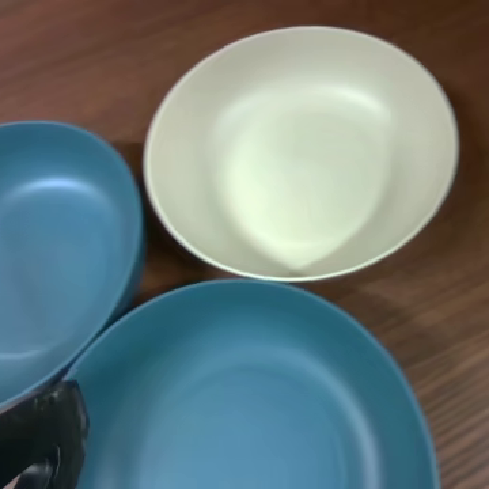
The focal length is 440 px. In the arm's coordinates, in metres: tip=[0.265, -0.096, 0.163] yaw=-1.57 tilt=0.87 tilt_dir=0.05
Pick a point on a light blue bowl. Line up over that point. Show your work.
Light blue bowl: at (10, 216)
Where the gripper would land: (325, 432)
Gap right in the picture ~ -0.237 m
Gap up in the picture ~ 0.148 m
Picture right, in the arm's axes = (cos(yaw), sin(yaw)) = (cos(-1.57), sin(-1.57)) = (0.001, -1.000)
Picture up, in the arm's axes = (-sin(yaw), cos(yaw)) = (1.000, 0.001)
Move = gap right * picture right + gap up * picture up = -0.237 * (0.001, -1.000) + 0.148 * (1.000, 0.001) = (0.148, 0.237) m
Target = tip + move = (0.265, -0.096) + (0.148, 0.237) = (0.413, 0.141) m
Distance to move = sqrt(0.148**2 + 0.237**2) = 0.279 m
Lined up before the move (within 0.02 m)? 0.279 >= 0.02, so no
